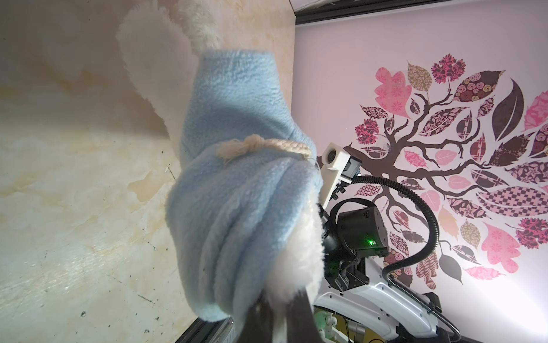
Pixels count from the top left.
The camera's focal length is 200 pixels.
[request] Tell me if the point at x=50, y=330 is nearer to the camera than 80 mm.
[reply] No.
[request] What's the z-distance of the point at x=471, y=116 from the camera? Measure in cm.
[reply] 59.6 cm.
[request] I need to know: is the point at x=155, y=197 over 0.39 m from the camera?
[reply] No.
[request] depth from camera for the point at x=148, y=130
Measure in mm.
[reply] 225 mm.
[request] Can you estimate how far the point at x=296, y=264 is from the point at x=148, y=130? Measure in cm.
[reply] 22.5 cm.
